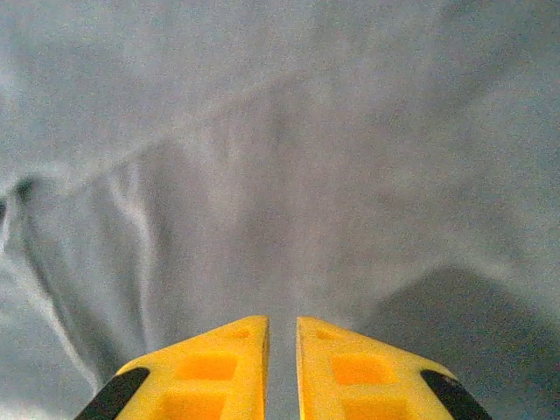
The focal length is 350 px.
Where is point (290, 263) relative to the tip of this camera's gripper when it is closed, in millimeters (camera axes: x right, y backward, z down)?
(3, -32, -14)

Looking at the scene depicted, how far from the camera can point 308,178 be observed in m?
0.118

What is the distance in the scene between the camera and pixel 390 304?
0.377 feet

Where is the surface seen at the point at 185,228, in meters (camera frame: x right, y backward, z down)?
(-0.038, -0.141, 0.008)

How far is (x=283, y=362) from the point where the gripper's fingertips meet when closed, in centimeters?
4.9

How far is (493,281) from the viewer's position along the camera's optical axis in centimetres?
10.2

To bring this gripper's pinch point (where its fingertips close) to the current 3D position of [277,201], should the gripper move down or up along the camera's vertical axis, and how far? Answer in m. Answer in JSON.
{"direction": "up", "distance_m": 0.037}

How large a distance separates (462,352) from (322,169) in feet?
0.243

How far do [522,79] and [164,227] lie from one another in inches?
5.23

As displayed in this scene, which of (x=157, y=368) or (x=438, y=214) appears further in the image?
(x=438, y=214)

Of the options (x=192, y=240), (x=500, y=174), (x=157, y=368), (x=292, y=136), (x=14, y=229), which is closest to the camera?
(x=157, y=368)

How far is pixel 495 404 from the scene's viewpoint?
0.354 ft

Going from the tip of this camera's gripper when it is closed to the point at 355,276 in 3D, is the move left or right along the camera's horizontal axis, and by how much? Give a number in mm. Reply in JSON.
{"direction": "right", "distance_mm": 25}

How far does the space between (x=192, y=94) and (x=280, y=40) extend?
0.127 feet

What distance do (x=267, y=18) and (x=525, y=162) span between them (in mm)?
90

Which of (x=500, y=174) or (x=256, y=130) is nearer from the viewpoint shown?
(x=500, y=174)

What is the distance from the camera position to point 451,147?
0.100 m

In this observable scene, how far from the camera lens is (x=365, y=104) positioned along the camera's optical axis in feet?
0.351

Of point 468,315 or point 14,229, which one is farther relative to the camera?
point 14,229

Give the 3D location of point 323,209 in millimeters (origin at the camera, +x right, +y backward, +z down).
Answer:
(15, -118, 0)

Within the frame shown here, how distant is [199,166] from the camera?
13.3 cm

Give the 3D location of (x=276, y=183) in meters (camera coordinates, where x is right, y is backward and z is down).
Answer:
(-0.001, -0.123, -0.010)

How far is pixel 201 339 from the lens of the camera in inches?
2.97

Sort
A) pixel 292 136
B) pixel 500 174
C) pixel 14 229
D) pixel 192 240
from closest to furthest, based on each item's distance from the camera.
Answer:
pixel 500 174 → pixel 292 136 → pixel 192 240 → pixel 14 229

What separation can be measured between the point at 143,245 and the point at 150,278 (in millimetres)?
15

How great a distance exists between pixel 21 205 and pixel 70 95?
0.227 ft

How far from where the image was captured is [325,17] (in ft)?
0.350
